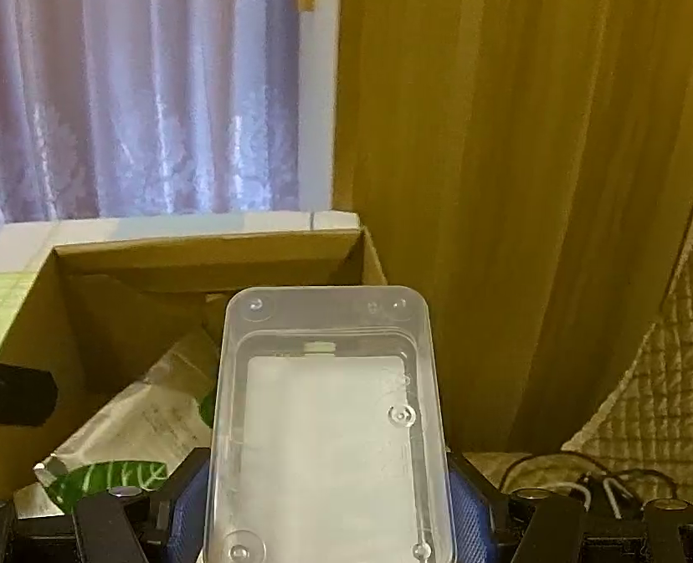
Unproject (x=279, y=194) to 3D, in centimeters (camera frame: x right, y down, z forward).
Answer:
(-17.1, -22.6, 161.4)

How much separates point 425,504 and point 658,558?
5.6cm

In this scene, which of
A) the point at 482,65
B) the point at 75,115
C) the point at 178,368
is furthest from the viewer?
the point at 75,115

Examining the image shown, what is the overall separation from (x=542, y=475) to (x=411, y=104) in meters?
0.518

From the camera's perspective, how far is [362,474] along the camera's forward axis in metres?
0.125

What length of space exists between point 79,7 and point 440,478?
153.2 centimetres

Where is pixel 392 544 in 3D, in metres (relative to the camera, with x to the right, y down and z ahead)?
(0.009, 0.050, 0.113)

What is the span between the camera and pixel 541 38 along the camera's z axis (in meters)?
0.642

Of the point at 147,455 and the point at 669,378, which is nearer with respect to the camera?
the point at 147,455

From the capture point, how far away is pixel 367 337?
150 millimetres

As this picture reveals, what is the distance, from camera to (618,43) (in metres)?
0.650

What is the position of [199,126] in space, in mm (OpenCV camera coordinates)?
(-361, -387, 1498)

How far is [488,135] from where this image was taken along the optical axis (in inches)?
27.53

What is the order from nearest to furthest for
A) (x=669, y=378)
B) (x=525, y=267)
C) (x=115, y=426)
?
(x=115, y=426)
(x=669, y=378)
(x=525, y=267)

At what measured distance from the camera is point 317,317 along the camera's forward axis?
153mm

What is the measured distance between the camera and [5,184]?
1459 millimetres

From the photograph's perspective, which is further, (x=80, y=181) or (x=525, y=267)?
(x=80, y=181)

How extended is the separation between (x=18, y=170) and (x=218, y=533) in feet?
5.329

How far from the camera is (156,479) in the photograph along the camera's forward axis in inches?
11.76

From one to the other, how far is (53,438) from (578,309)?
71.8 centimetres

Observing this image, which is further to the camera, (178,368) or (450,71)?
(450,71)

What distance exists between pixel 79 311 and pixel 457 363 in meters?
0.589

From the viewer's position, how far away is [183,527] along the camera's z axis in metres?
0.103
